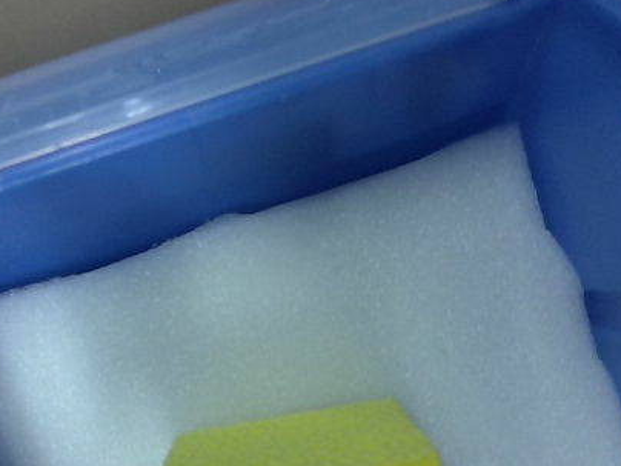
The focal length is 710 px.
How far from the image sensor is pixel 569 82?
0.167 m

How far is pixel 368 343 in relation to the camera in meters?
0.195

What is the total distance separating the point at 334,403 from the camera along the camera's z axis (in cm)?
19.3

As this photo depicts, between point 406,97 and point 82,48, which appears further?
point 82,48

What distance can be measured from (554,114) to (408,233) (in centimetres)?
4.8

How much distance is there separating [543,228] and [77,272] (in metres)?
0.130

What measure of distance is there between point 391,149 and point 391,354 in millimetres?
56

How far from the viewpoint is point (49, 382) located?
0.189 meters

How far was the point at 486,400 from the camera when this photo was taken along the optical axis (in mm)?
195

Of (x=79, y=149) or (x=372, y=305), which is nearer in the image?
(x=79, y=149)

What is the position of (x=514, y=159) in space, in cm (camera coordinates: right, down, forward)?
(5.6, -2.0, 19.9)

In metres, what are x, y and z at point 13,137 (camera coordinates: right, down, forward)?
(-0.067, -0.021, 0.161)

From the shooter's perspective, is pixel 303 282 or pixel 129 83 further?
pixel 303 282

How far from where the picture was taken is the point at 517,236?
198mm

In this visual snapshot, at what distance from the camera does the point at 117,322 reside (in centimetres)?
19.1

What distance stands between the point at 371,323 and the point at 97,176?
0.082 metres

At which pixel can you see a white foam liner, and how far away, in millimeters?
(311, 320), 194 millimeters

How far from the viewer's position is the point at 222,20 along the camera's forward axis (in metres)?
0.181
